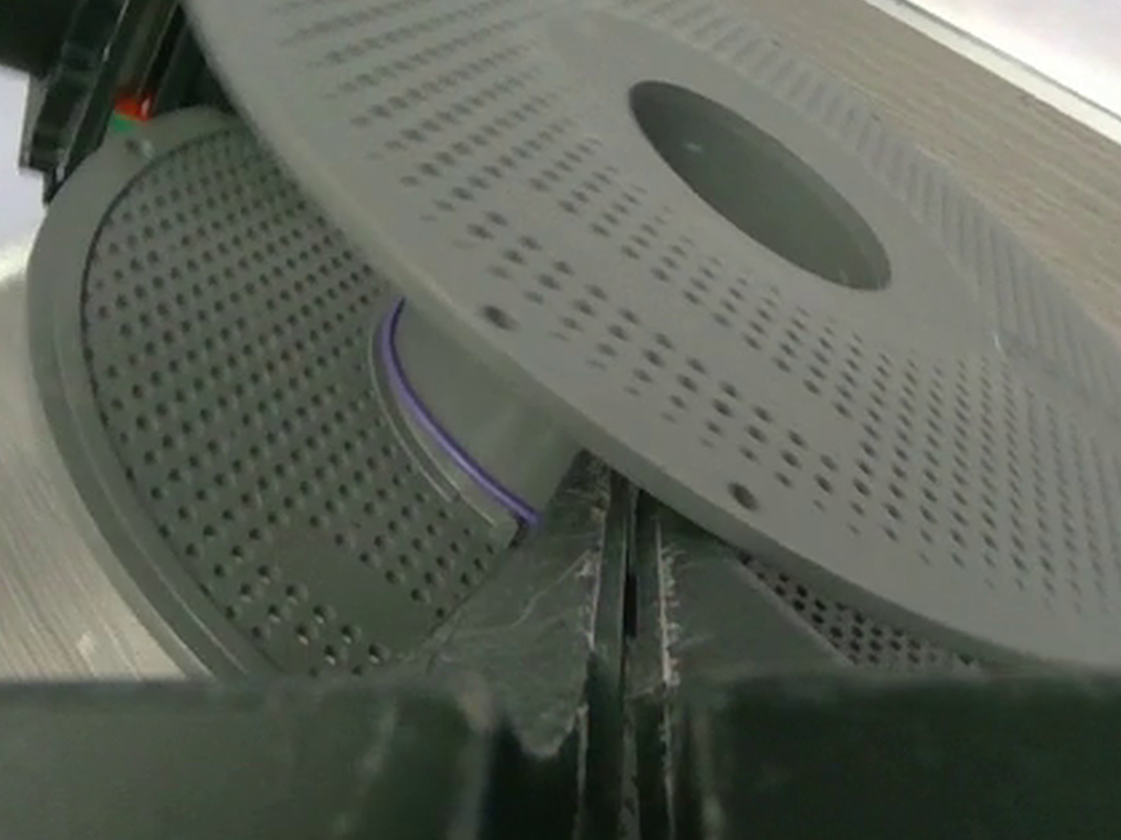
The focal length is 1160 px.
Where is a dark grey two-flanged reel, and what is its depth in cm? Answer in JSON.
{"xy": [549, 228], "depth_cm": 13.3}
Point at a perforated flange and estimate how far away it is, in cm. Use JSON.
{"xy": [643, 207], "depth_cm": 15.2}
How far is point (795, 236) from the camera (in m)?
0.204
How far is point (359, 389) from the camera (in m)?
0.189
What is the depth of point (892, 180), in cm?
22.5
